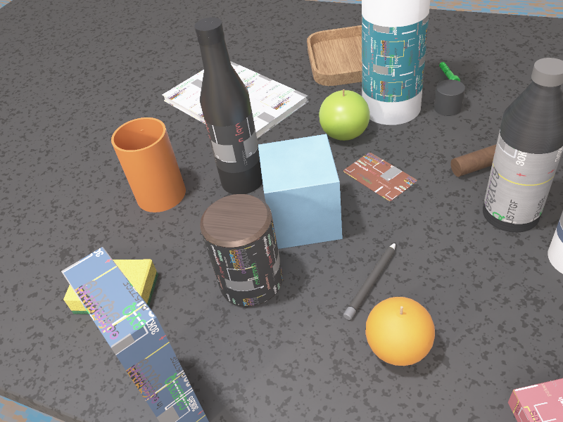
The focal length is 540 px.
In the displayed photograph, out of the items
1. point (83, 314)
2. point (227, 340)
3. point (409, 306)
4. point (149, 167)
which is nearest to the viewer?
point (409, 306)

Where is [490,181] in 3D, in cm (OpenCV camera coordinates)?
(24.0, -3.4, 62.3)

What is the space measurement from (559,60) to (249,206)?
13.06 inches

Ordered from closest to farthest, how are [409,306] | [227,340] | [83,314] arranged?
[409,306]
[227,340]
[83,314]

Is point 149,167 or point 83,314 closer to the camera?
point 83,314

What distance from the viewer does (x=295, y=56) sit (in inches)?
38.06

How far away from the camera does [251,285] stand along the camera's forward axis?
577 millimetres

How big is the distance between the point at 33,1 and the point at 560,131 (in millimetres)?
1192

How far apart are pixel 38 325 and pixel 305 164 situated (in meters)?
0.356

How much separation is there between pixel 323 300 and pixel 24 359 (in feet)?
1.087

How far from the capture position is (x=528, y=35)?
0.930 m

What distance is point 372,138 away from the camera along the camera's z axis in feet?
2.581

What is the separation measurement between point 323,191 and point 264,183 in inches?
2.56

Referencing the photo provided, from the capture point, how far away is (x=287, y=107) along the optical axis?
840mm

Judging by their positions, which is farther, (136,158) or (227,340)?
(136,158)

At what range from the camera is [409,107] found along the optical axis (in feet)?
2.582

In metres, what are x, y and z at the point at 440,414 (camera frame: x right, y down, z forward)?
(0.147, 0.188, 0.501)

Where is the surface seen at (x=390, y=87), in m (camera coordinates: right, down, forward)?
(0.151, -0.172, 0.757)

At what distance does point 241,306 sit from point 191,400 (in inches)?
5.83

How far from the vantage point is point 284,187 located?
1.950 ft

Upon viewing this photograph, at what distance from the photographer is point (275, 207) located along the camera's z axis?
0.609m

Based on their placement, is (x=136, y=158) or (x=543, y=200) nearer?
(x=543, y=200)

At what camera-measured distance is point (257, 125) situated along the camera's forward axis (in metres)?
0.818
